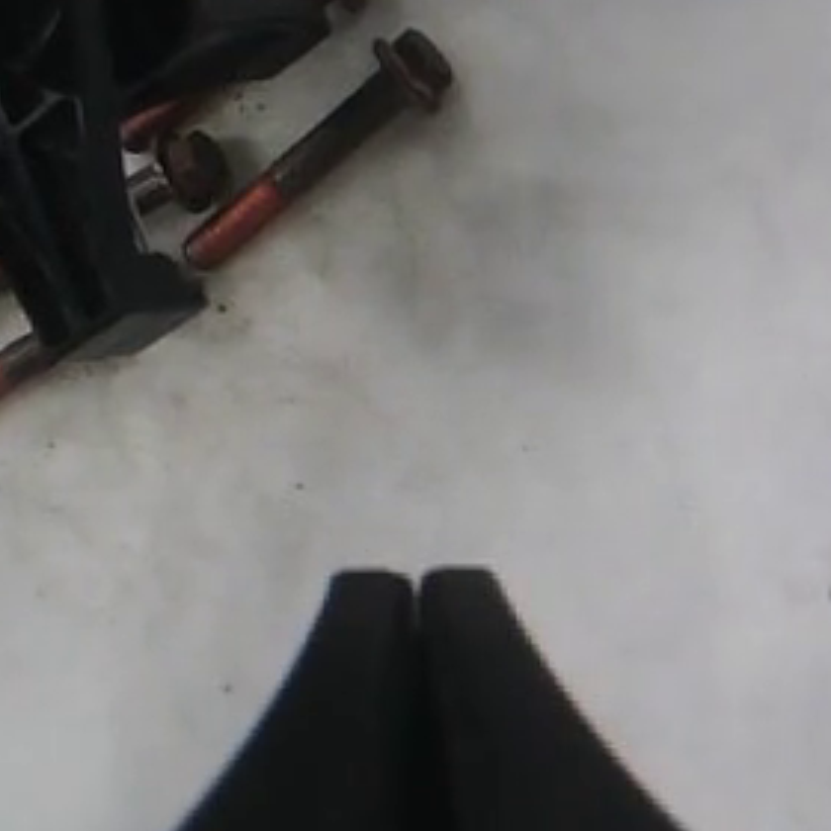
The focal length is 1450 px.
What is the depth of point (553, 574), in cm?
29.9
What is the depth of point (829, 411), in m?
0.285
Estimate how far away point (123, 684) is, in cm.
32.9
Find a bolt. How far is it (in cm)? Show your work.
Position in the image: (416, 75)
Edges: (214, 269), (435, 48)
Span in pixels = sqrt((435 - 214)^2 + (269 - 48)^2) = 313 px
Actual span ≈ 7.3 cm
Distance = focal length * actual span / span in pixels = 1450 * 7.3 / 313 = 33.8 cm
